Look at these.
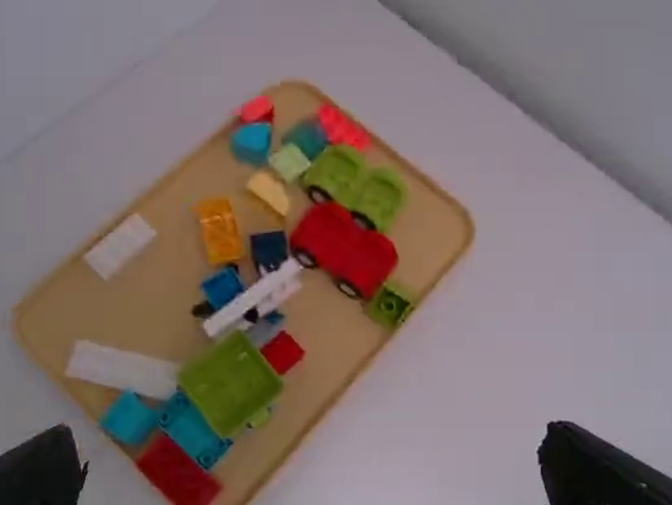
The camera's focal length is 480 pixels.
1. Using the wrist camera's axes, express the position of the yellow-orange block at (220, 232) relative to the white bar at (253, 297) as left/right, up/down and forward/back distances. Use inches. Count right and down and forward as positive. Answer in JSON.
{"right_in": -1.4, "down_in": -2.3, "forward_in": 1.4}
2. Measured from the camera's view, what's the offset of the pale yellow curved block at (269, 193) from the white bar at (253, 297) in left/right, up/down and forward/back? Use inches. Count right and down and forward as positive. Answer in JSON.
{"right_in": 0.4, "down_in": -3.7, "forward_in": 1.7}
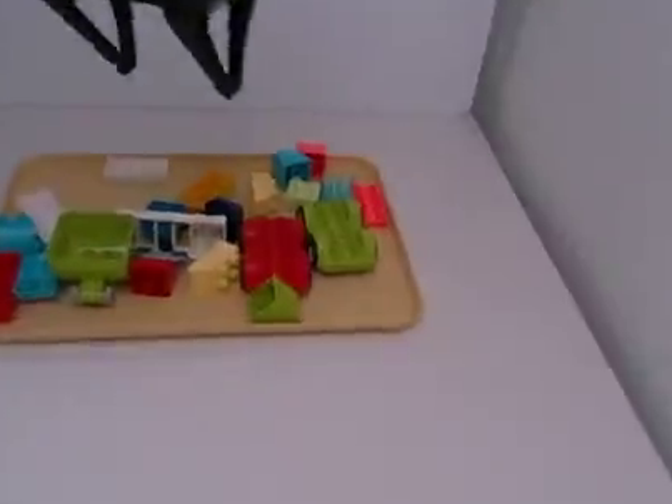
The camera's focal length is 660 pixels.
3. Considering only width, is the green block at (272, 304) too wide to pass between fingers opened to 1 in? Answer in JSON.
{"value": true}
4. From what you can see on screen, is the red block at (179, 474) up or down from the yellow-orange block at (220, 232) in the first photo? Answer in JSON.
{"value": "down"}
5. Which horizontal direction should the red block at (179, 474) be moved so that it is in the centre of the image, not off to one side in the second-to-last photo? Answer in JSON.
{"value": "right"}
